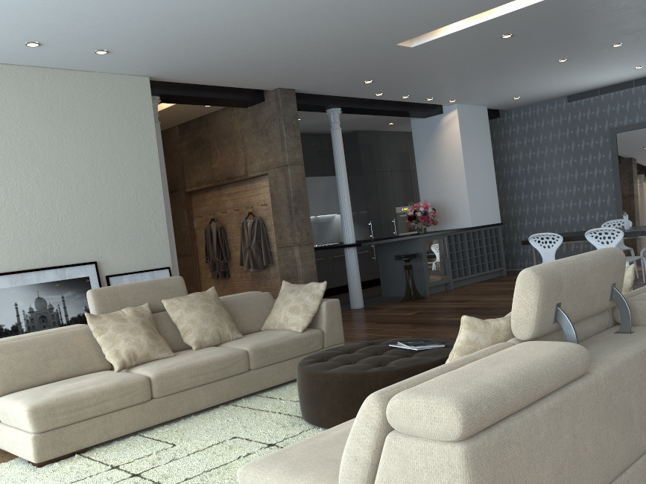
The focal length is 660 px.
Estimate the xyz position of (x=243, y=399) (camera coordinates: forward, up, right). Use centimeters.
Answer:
(480, -114, -57)

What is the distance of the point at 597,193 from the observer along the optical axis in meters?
11.1

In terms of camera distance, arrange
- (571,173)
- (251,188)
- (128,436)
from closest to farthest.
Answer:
(128,436) → (251,188) → (571,173)

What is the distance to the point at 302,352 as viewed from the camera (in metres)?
5.20

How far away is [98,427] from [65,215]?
279 centimetres

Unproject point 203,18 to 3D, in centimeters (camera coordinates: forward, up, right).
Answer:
(535, 182, -97)

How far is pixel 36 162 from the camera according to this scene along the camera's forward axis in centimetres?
608

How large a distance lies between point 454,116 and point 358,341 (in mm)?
5485

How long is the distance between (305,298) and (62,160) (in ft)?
8.98

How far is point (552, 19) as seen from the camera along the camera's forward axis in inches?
258

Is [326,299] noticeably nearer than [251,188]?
Yes

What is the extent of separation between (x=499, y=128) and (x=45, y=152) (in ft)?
28.4

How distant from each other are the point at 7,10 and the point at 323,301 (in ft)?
10.5

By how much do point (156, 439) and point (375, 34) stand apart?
13.9ft

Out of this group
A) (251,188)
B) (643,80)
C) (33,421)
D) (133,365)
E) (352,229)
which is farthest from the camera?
(643,80)

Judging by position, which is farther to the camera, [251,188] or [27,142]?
[251,188]

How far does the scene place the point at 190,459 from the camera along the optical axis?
362 cm

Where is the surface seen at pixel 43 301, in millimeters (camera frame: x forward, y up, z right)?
(5973, -535, -2498)

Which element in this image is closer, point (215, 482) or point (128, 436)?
point (215, 482)

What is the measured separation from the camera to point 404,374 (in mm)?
3658

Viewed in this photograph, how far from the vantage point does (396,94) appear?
31.0ft

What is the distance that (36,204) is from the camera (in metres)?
6.06

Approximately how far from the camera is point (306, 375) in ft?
12.8
